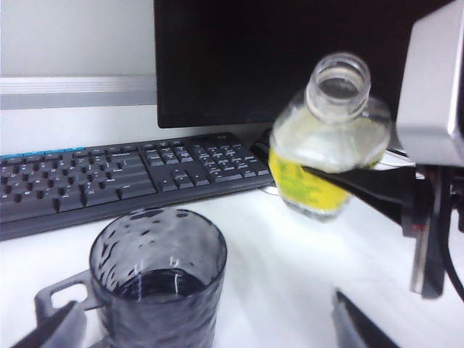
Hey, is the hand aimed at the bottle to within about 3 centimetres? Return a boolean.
False

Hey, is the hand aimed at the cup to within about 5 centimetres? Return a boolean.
False

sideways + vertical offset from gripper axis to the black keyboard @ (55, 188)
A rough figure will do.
Left: 18 centimetres, down: 10 centimetres

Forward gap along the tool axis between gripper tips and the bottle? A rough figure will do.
12 centimetres

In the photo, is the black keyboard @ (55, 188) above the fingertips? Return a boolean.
True

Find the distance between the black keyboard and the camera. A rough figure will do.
34 centimetres

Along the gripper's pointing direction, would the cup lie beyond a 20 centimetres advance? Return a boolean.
False

